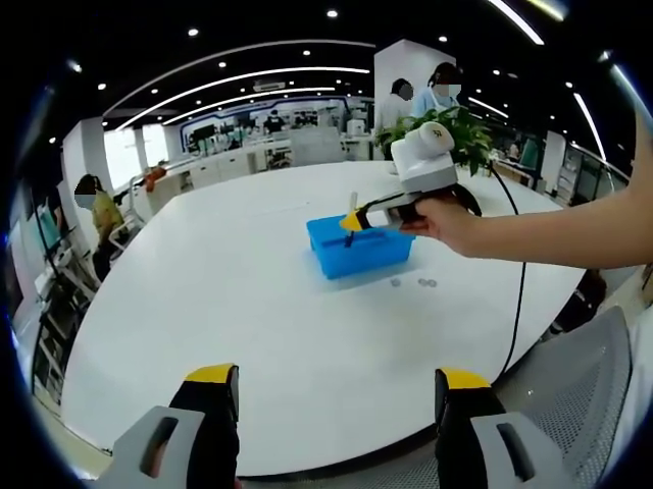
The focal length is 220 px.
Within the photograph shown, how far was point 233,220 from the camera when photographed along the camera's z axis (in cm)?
54.5

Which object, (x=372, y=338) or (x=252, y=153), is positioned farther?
(x=252, y=153)

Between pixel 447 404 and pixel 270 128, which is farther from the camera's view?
pixel 270 128

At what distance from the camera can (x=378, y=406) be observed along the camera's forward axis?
184 mm

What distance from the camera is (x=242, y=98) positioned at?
3.568 meters

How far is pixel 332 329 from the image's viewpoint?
0.879 feet

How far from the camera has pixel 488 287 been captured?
310 millimetres

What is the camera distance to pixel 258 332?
0.264 meters

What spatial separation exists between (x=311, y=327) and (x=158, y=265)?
429 millimetres

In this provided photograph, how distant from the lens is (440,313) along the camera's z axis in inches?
10.95

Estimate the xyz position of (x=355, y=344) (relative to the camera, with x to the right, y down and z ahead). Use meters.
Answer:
(0.021, 0.100, 0.249)

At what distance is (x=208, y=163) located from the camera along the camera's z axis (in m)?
1.995

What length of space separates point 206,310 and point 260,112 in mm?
5310

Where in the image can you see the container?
[360, 248]

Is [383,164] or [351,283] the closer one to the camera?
[351,283]

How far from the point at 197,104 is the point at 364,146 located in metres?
4.187

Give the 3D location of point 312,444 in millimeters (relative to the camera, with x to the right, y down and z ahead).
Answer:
(-25, 176, 152)

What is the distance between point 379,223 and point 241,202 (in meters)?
0.567
